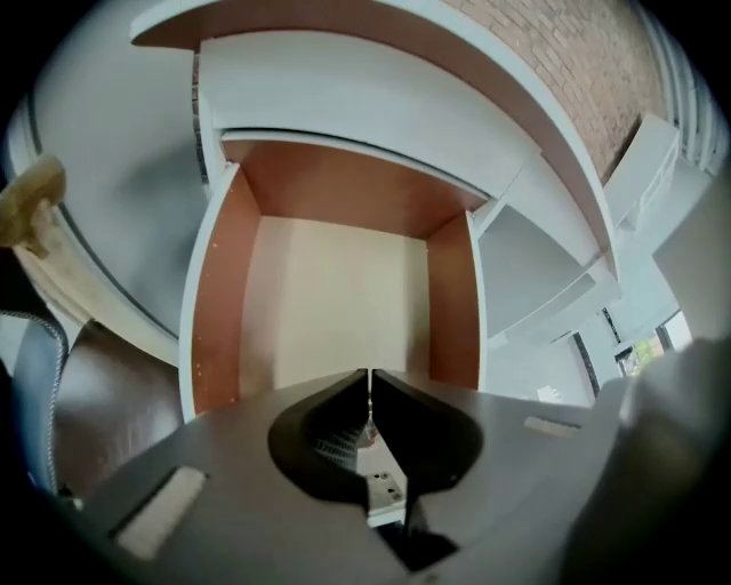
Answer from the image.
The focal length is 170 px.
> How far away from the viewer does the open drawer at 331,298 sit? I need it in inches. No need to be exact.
Looks like 9 inches.
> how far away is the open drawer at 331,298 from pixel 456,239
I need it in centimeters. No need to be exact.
Roughly 19 centimeters.
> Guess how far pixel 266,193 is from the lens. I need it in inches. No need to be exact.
It's about 7 inches away.
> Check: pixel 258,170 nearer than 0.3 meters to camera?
yes
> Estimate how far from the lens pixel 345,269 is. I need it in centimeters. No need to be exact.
Somewhere near 25 centimeters.
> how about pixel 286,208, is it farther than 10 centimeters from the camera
yes
